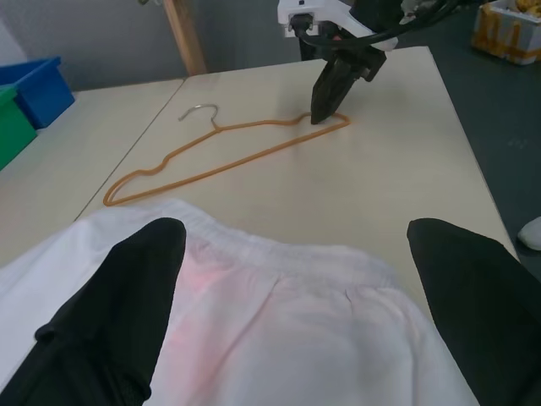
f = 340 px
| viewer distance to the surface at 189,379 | 184 mm. |
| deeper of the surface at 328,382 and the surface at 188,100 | The surface at 188,100. |
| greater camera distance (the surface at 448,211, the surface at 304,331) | The surface at 448,211. |
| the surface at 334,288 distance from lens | 211 mm. |
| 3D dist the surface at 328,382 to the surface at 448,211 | 160 mm. |
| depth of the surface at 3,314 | 225 mm. |
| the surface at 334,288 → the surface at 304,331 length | 34 mm. |
